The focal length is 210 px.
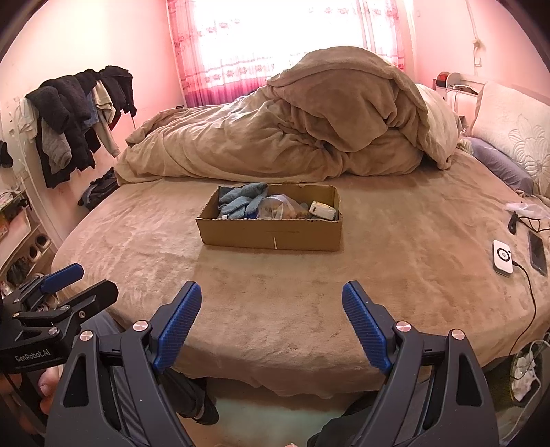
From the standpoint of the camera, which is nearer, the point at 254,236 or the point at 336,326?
the point at 336,326

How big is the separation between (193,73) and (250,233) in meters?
3.15

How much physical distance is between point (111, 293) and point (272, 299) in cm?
22.9

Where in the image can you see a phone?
(537,252)

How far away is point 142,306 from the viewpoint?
30.8cm

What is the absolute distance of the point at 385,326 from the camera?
0.08 meters

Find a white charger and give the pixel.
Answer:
[503, 257]

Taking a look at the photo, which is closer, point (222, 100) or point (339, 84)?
point (339, 84)

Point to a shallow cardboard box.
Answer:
(271, 236)

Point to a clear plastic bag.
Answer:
(280, 208)

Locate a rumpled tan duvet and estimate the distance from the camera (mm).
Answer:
(309, 137), 568 mm

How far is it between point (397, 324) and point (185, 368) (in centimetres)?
47.3

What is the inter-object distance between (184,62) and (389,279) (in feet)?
11.28

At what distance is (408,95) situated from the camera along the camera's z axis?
0.37 m

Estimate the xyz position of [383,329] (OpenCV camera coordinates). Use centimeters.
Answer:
(5.0, 4.7, 7.7)

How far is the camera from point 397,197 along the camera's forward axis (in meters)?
0.47

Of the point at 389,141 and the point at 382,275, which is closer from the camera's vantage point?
the point at 382,275

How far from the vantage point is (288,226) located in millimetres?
333

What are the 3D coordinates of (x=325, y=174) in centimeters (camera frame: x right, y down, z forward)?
(14.7, -14.0, 56.3)

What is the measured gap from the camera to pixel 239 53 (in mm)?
2102

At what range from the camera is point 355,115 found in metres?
0.41

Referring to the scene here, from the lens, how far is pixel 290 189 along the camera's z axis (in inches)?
16.96
